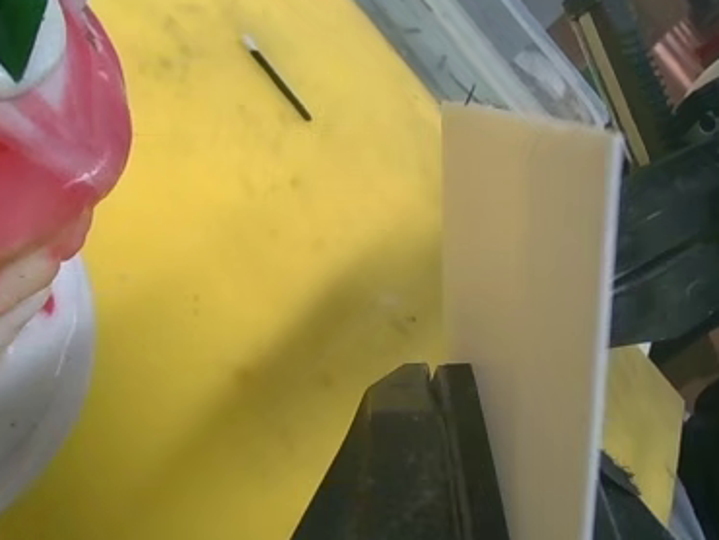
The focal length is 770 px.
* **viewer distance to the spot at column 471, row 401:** 3 inches
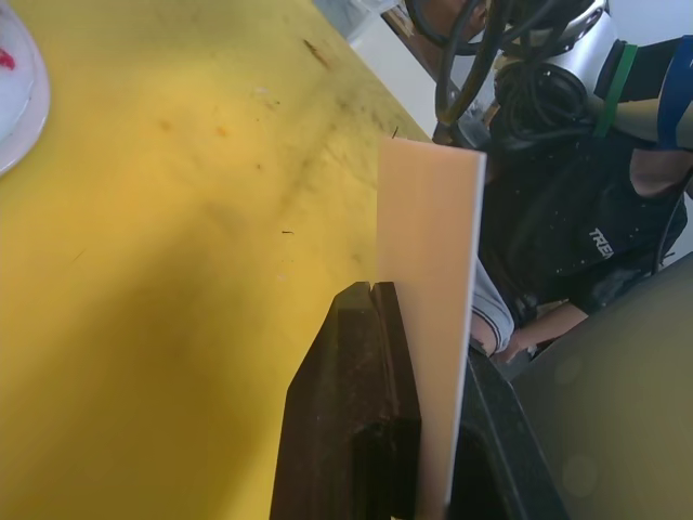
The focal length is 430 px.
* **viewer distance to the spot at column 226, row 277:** 7 inches
